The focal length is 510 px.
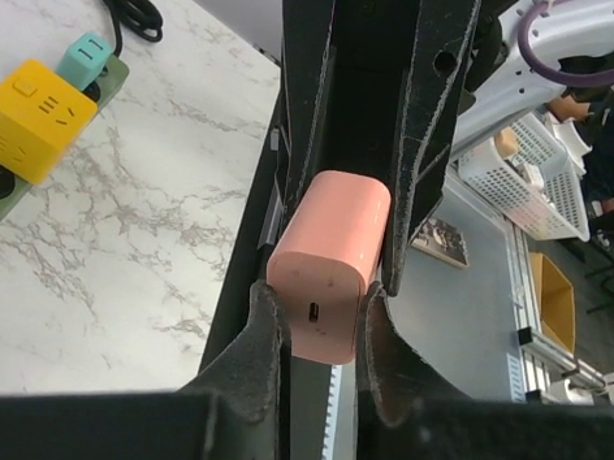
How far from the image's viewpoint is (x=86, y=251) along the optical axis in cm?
45.4

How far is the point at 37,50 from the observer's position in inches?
20.15

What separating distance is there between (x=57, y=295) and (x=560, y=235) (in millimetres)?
971

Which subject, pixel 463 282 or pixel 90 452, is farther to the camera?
pixel 463 282

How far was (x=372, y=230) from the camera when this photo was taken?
14.1 cm

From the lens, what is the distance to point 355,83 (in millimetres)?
189

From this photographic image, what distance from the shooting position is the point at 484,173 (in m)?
0.96

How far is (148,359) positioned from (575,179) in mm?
1046

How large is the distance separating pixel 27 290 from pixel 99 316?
0.06m

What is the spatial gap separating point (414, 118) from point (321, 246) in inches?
2.58

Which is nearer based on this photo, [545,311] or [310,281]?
[310,281]

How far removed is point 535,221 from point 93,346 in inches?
35.93

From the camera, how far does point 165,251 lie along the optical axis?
503 mm

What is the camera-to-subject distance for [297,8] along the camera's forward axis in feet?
0.59

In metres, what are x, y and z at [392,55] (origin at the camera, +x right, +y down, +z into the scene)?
(0.031, -0.064, 0.185)

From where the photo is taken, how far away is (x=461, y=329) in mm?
764

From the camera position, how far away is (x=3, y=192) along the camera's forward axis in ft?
1.31

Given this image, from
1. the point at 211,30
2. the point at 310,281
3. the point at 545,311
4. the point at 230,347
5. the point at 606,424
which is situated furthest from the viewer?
the point at 545,311

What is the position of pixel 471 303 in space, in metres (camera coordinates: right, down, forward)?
(0.267, 0.119, 0.814)

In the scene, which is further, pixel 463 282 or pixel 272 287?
pixel 463 282

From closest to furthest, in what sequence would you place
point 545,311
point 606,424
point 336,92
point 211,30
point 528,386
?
point 606,424 < point 336,92 < point 211,30 < point 528,386 < point 545,311

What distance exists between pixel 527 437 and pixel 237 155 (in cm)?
60.9

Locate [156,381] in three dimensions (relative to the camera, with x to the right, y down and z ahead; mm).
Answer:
(-128, 129, 441)
